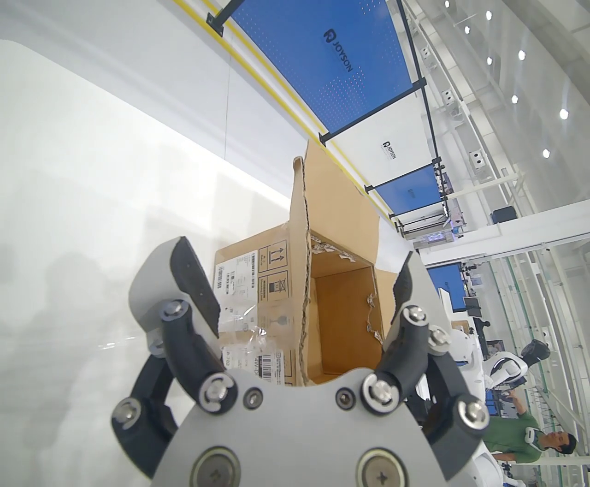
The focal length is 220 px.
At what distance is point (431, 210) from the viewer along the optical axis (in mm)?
4737

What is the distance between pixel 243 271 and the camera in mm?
296

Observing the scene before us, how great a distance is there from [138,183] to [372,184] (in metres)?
3.67

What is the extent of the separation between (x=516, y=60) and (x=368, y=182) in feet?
23.64

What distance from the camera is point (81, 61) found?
779 millimetres

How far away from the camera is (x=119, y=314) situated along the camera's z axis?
9.33 inches

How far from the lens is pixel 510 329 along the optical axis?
626.8 centimetres

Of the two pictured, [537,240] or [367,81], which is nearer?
[367,81]

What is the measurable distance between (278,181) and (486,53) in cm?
978.9

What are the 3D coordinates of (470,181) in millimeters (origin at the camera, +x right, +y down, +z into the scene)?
(5219, -1919, 6551)

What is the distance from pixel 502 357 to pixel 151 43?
12.021 ft

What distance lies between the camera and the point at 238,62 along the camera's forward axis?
1661 millimetres

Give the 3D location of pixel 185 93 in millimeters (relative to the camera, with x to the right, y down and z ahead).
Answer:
(-634, -829, 1172)

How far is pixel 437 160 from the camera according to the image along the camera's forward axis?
304.1 cm

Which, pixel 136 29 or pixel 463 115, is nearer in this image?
pixel 136 29

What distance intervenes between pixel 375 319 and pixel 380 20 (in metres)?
2.13

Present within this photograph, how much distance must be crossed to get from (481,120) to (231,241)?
9654mm

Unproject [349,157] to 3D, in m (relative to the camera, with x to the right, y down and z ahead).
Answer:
(0.653, -1.149, 2.912)

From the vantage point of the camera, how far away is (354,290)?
51.5 cm

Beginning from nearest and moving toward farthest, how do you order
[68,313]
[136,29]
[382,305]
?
[68,313]
[382,305]
[136,29]

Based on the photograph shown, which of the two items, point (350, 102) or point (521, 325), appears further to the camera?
point (521, 325)

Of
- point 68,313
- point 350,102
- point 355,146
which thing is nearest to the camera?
point 68,313

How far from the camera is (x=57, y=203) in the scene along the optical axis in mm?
216
